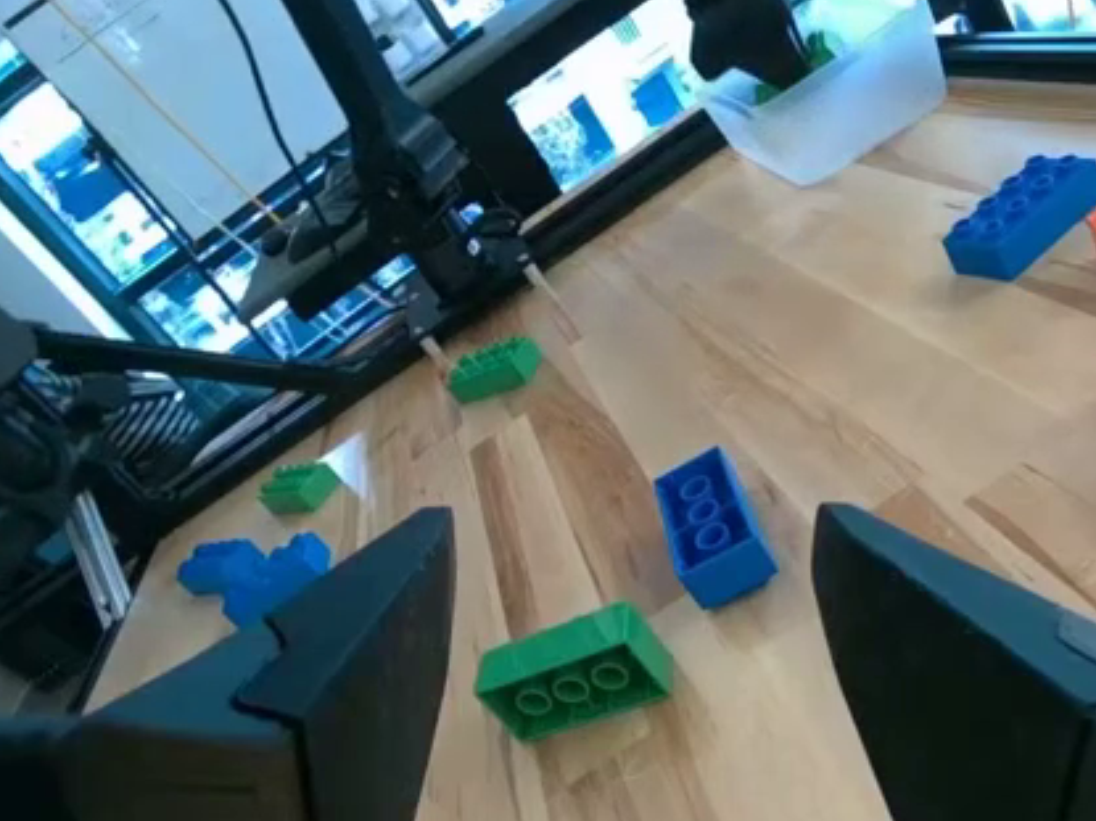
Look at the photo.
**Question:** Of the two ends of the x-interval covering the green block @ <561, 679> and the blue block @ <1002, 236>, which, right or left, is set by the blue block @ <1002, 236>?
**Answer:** right

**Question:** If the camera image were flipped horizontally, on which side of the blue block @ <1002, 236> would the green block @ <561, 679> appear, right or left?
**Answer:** right

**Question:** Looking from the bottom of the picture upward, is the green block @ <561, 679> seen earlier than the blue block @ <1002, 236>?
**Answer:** yes

